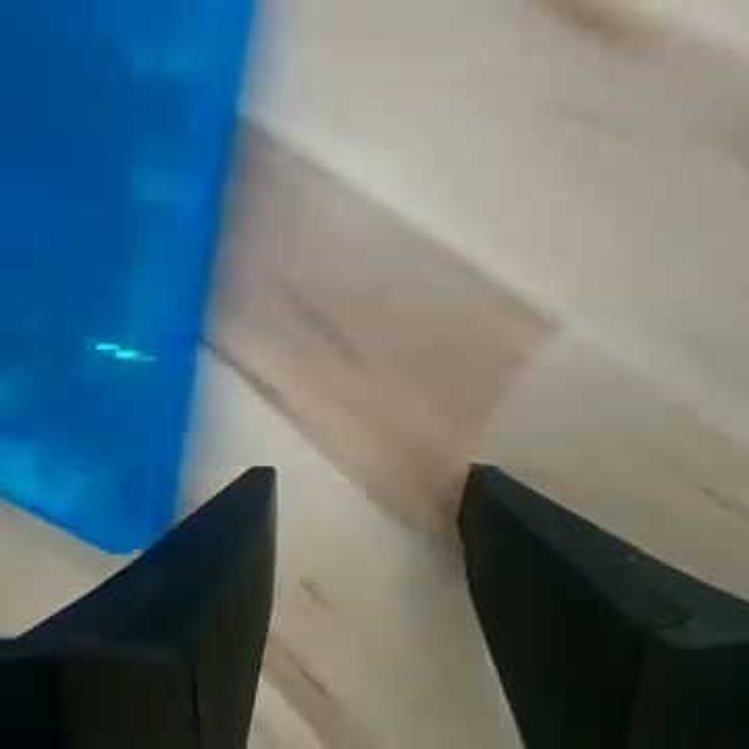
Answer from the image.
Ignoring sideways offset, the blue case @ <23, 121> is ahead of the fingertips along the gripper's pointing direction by 86 millimetres.
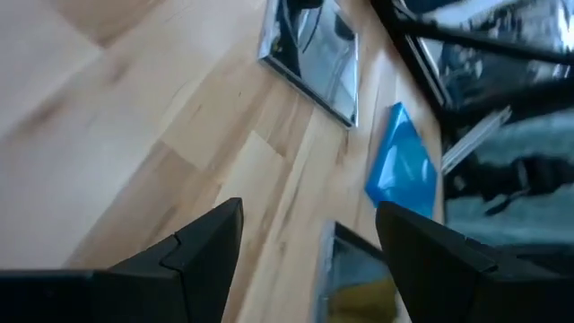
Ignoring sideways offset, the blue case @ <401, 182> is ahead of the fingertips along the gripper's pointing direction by 219 millimetres.
